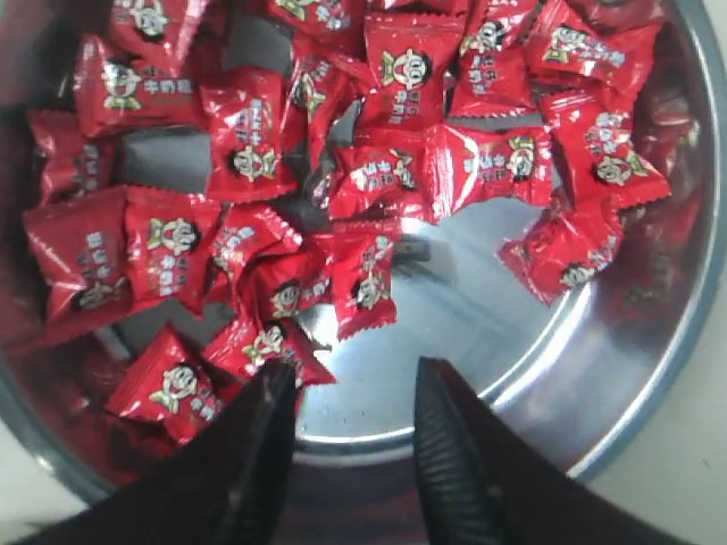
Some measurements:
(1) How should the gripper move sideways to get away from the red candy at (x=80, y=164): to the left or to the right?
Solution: right
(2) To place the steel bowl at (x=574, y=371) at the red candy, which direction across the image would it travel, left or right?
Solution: left
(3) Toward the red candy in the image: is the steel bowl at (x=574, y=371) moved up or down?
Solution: up
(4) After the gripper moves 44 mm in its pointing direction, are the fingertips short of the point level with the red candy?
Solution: yes
